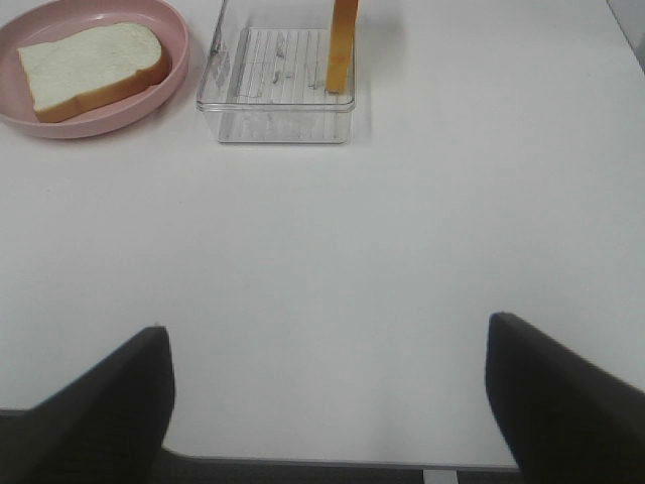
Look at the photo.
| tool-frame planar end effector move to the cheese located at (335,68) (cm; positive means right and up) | (1.9, 4.2) |
